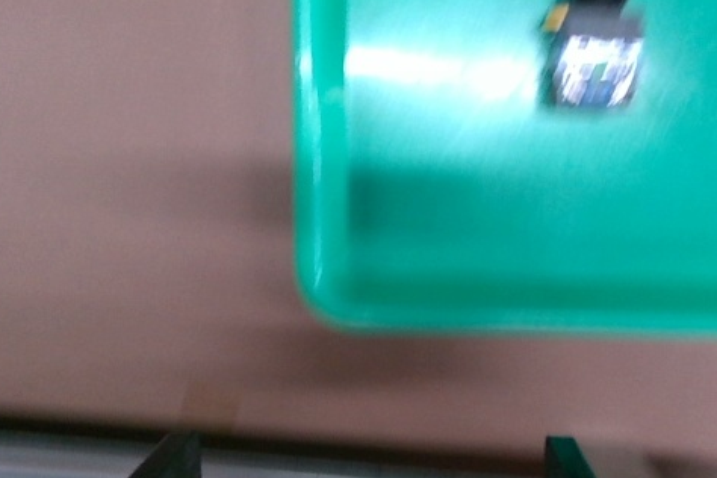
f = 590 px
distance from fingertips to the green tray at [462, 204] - 15 centimetres
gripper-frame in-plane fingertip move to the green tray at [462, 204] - right: 3 centimetres; up: 6 centimetres
